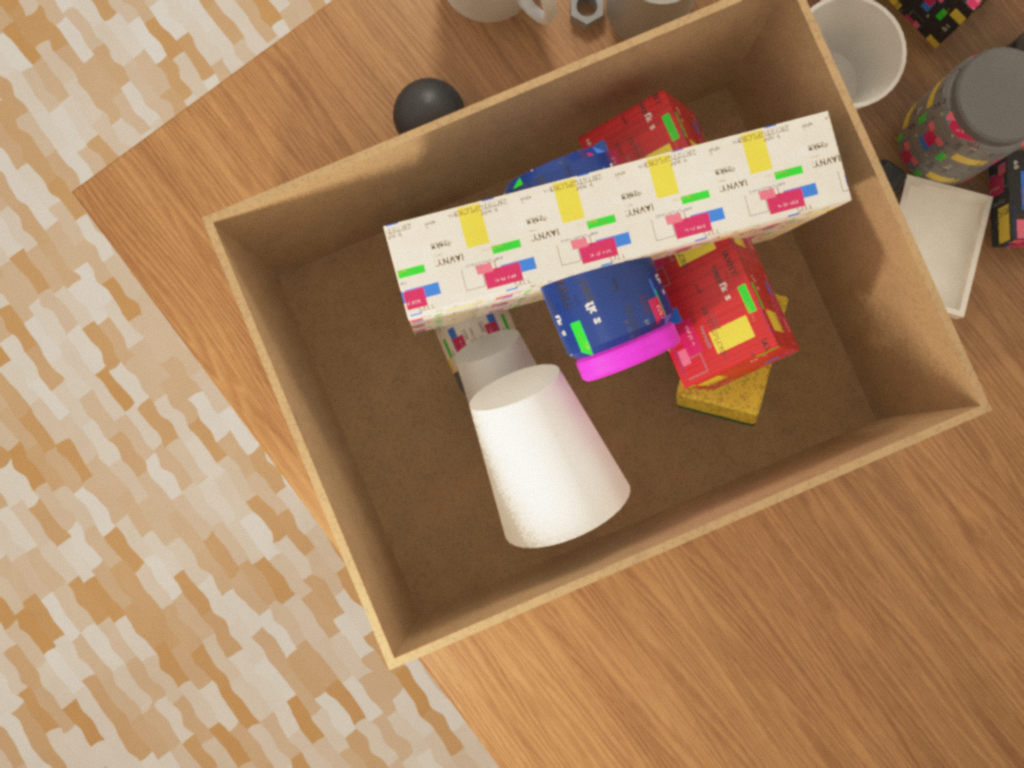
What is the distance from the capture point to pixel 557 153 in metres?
0.97

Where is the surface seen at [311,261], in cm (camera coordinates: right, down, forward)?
(-15.9, -9.7, 97.8)

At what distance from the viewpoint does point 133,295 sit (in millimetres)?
1585

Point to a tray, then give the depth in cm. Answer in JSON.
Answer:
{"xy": [946, 234], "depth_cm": 98.3}

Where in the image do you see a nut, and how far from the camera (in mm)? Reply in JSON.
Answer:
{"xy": [586, 20], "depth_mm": 982}

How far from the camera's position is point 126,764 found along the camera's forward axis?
154.6 centimetres

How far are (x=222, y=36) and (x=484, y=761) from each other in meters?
0.99

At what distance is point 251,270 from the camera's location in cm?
84.2

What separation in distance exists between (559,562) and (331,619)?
723mm

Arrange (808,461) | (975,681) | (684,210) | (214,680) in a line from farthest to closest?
(214,680) > (975,681) > (808,461) > (684,210)

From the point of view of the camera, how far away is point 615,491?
802 mm

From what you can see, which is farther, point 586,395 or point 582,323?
point 586,395

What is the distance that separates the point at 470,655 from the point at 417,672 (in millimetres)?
616

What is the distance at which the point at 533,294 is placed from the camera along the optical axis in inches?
32.98

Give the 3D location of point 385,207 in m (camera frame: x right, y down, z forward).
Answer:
(-0.093, -0.130, 0.907)

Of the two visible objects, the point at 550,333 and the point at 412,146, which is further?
the point at 550,333

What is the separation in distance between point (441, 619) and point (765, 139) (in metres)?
0.39

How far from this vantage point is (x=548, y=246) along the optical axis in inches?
29.24

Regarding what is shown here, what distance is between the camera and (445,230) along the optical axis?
2.425ft
